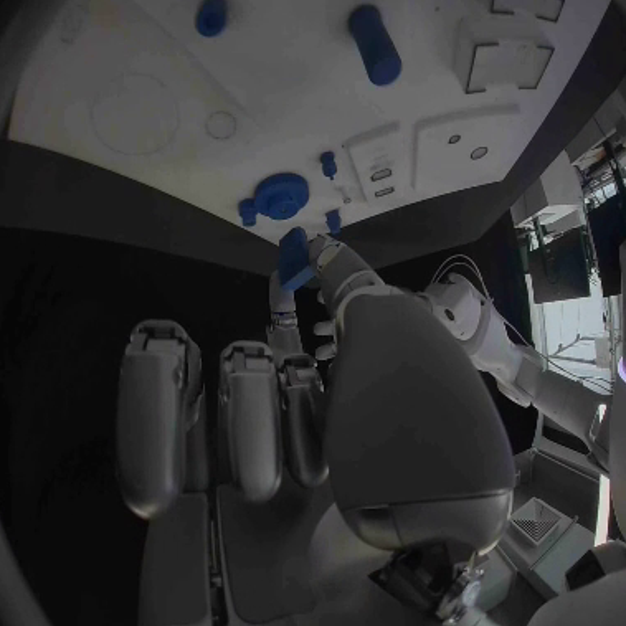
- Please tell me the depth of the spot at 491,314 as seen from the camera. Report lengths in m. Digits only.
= 0.327
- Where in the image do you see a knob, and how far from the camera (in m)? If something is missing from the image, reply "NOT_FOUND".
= 281,192, 0.213 m
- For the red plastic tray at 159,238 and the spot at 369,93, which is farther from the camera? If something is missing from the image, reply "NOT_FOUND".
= NOT_FOUND
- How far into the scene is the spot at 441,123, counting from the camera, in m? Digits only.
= 0.152
